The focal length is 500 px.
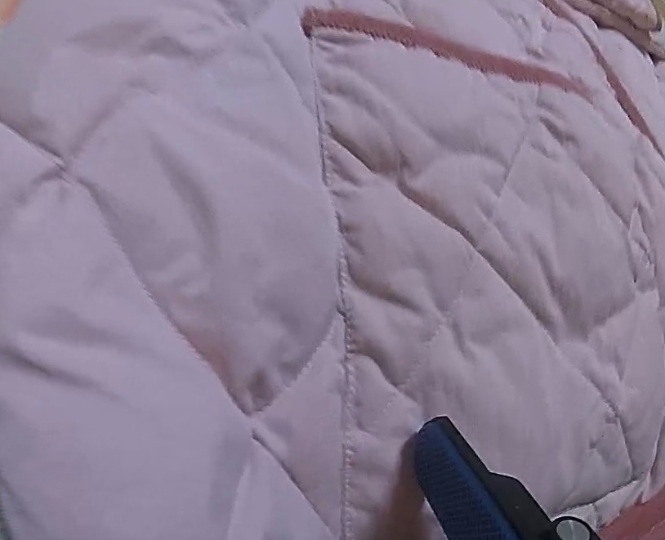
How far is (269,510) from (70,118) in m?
0.091

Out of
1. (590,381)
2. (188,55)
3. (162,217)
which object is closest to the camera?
(162,217)

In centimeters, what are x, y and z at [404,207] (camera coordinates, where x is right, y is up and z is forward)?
(1.9, 1.6, 12.8)

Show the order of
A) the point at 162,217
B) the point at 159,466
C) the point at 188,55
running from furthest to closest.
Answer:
the point at 188,55 > the point at 162,217 > the point at 159,466

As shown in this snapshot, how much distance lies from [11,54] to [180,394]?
96 mm

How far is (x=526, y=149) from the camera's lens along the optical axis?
15.2 centimetres

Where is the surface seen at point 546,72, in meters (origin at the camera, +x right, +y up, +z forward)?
(0.092, 0.079, 0.183)

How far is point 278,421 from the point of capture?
4.13 inches

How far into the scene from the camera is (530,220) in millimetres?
142

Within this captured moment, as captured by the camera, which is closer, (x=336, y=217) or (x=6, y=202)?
(x=6, y=202)

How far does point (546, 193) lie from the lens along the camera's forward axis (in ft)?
0.487

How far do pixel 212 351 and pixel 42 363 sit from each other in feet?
0.109

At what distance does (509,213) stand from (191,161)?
9.0 centimetres

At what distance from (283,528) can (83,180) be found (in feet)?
0.264

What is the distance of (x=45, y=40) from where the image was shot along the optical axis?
0.101 m

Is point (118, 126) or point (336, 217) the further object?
point (336, 217)

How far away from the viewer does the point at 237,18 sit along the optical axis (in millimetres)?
130

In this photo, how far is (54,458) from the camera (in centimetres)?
6.6

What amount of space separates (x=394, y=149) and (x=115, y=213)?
0.076m

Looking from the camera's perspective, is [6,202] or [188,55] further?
[188,55]

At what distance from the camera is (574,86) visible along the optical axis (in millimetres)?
194

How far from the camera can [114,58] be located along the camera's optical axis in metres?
0.105

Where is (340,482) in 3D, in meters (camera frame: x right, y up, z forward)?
(0.004, -0.049, 0.111)
